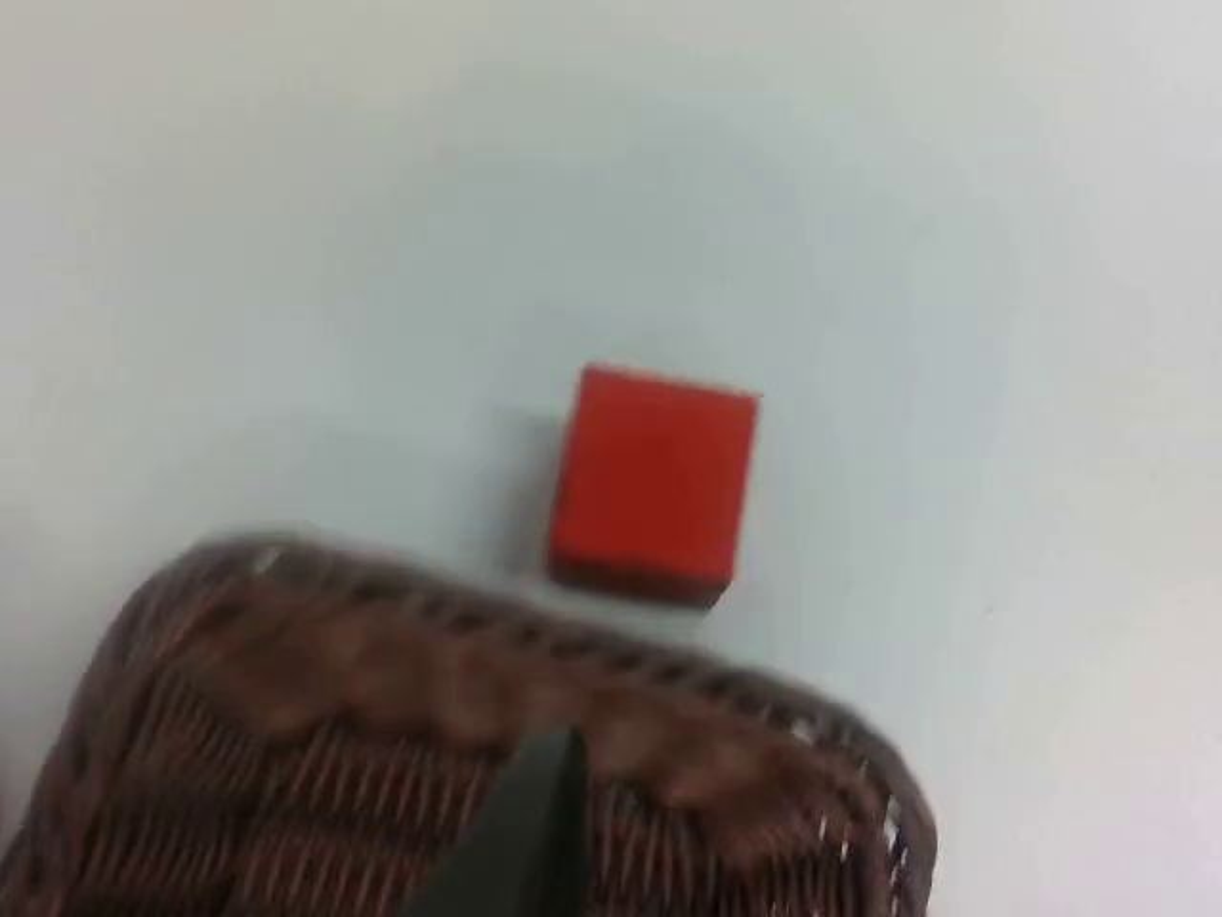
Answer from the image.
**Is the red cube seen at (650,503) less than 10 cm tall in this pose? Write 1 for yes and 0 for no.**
1

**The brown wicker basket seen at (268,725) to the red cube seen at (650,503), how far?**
10.6 cm

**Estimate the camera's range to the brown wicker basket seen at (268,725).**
28.3 cm

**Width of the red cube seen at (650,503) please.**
4.5 cm

